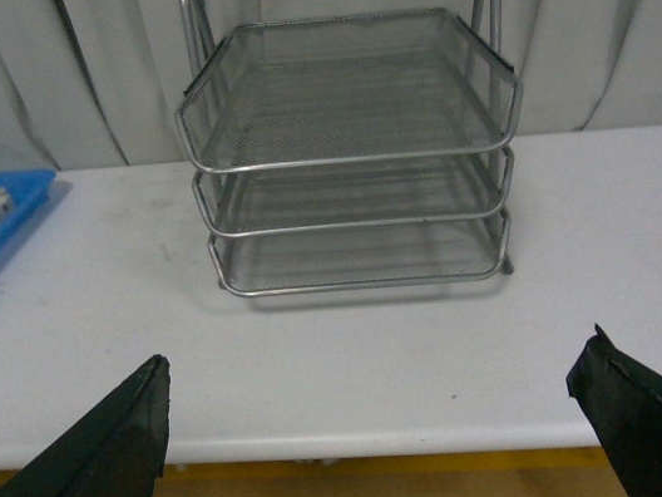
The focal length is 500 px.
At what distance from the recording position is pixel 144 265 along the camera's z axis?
0.530 metres

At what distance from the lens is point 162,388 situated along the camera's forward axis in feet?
0.313

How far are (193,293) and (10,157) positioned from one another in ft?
1.425

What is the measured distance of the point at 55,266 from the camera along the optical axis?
54.0 centimetres

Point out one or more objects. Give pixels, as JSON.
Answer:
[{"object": "rack", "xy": [350, 152]}]

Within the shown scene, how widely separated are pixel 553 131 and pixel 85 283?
0.631 metres

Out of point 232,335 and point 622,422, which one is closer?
point 622,422

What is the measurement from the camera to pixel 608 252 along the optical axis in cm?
49.3

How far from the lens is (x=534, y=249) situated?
0.500 meters

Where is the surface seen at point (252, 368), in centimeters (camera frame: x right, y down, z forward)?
(-6.4, 9.7, 40.5)

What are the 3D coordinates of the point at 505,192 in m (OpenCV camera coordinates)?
(0.143, -0.046, 0.411)

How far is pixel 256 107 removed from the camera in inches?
24.19

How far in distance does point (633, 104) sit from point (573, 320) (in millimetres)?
407

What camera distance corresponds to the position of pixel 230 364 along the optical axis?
409mm

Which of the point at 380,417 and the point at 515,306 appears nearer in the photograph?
the point at 380,417

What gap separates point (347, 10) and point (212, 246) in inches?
14.19

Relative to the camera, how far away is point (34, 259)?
1.812 feet

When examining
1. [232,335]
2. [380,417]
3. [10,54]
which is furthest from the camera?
[10,54]
